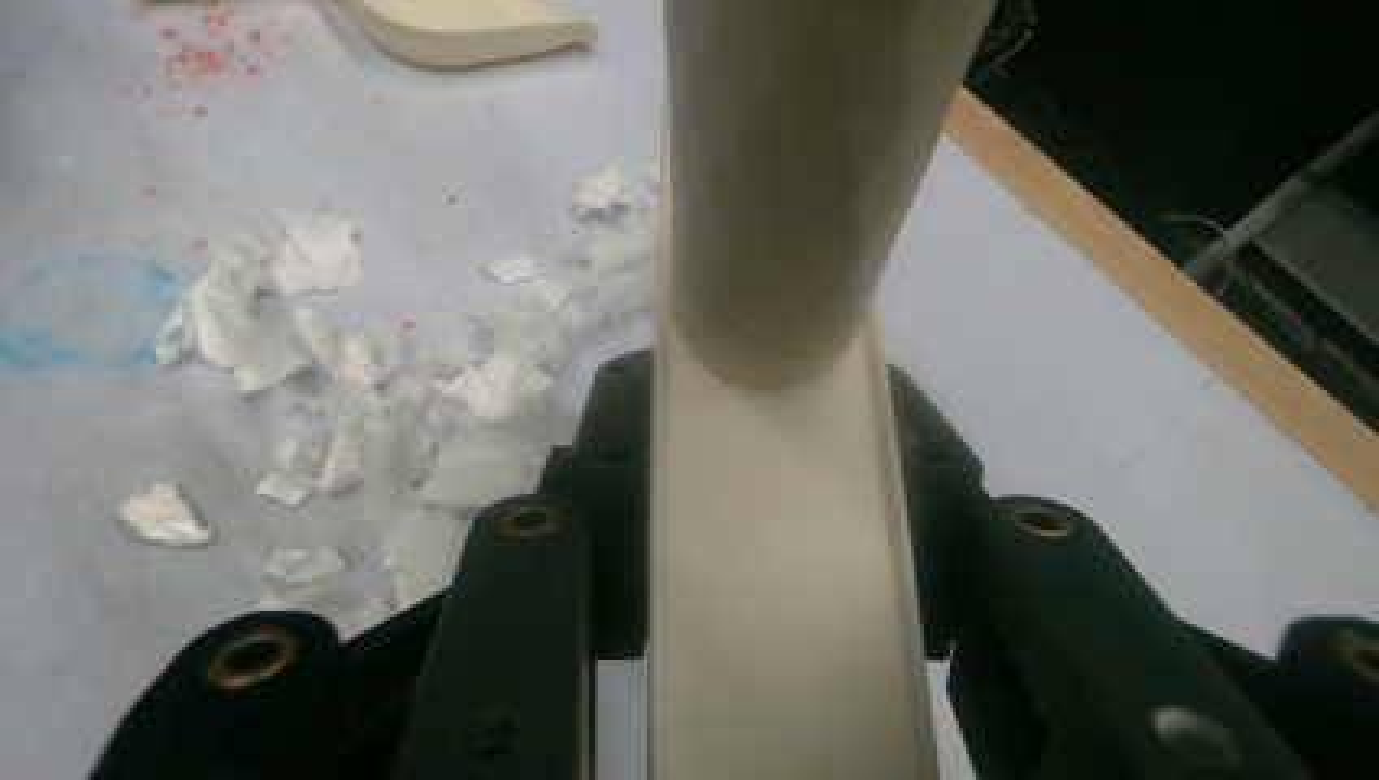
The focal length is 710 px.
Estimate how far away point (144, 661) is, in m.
0.162
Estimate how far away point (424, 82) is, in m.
0.304
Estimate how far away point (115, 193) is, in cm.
23.2
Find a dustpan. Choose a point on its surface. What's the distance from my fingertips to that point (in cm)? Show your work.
Where the fingertips would meet: at (744, 430), depth ≈ 11.2 cm
Dustpan: at (443, 34), depth ≈ 29.7 cm
Ahead = object depth − fingertip depth = 29.7 − 11.2 = 18.5 cm
Right of the fingertips ≈ -11.2 cm
Down from the fingertips ≈ -15.7 cm
Total distance = √(ahead² + right² + down²) = √(18.5² + (-11.2)² + (-15.7)²) = 26.7 cm
